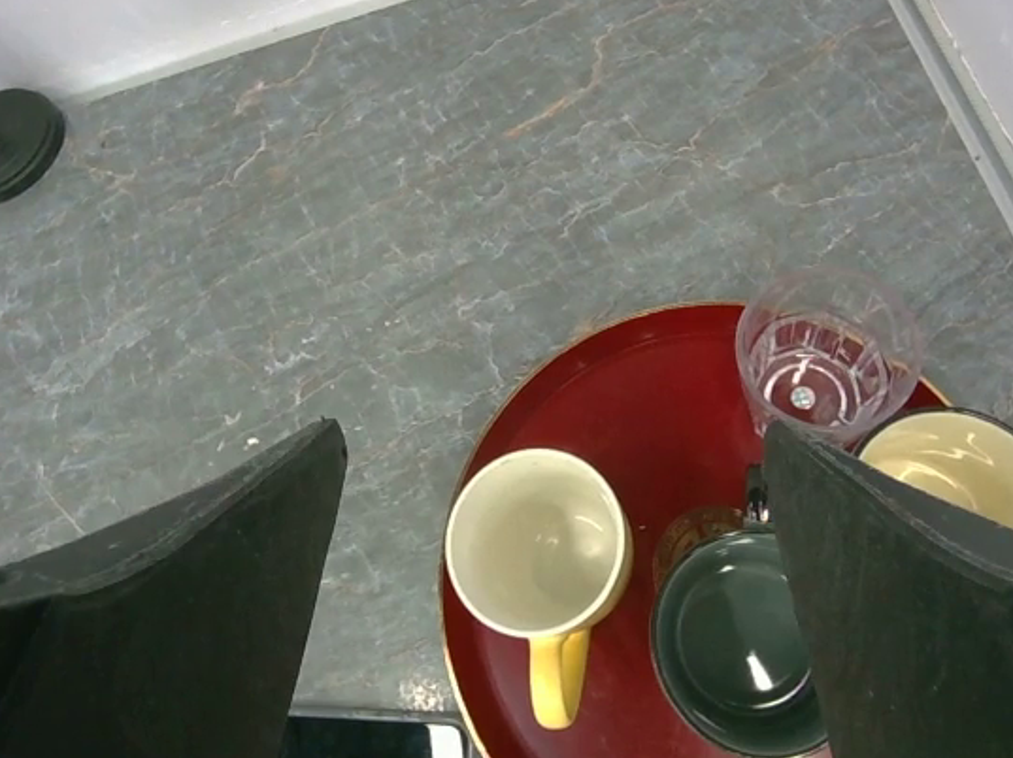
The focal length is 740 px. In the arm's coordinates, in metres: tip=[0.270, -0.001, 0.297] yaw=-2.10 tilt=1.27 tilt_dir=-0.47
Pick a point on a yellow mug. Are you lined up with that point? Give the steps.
Yellow mug: at (536, 528)
Where the gripper would land, going straight down: (656, 567)
Gap right in the image ≈ -0.046 m
Gap up in the image ≈ 0.009 m
Image right, in the arm's axes = (cos(yaw), sin(yaw)) = (cos(-2.10), sin(-2.10)) = (-0.505, -0.863)
Image up, in the arm's axes = (-sin(yaw), cos(yaw)) = (0.863, -0.505)
Move = gap right × image right + gap up × image up = -0.046 × (-0.505, -0.863) + 0.009 × (0.863, -0.505) = (0.031, 0.035) m
Target = tip + move = (0.270, -0.001) + (0.031, 0.035) = (0.301, 0.034) m
Length of the move = √(0.031² + 0.035²) = 0.047 m
Lined up (within 0.02 m)? 0.047 ≥ 0.02, so no
